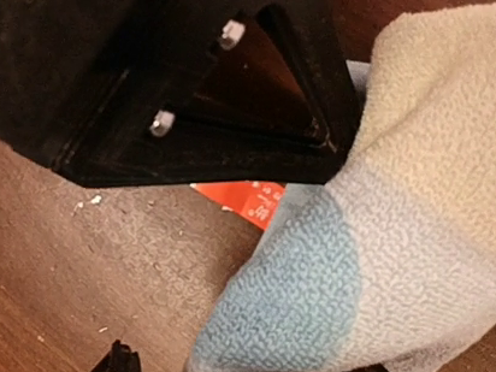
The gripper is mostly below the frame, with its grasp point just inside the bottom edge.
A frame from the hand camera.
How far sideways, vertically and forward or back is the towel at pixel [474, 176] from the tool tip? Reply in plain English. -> 49mm to the right, 52mm up and 3mm forward, gripper frame.
